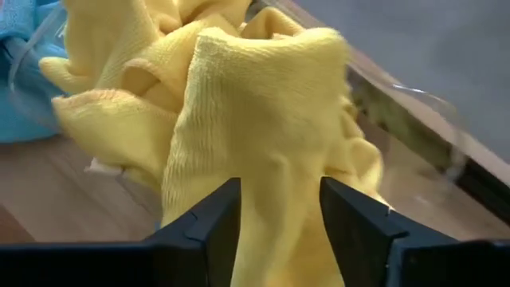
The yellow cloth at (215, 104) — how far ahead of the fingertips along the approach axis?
1.1 centimetres
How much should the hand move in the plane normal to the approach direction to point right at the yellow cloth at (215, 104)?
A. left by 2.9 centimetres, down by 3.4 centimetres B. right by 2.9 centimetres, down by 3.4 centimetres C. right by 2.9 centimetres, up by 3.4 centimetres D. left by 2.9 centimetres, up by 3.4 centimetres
D. left by 2.9 centimetres, up by 3.4 centimetres
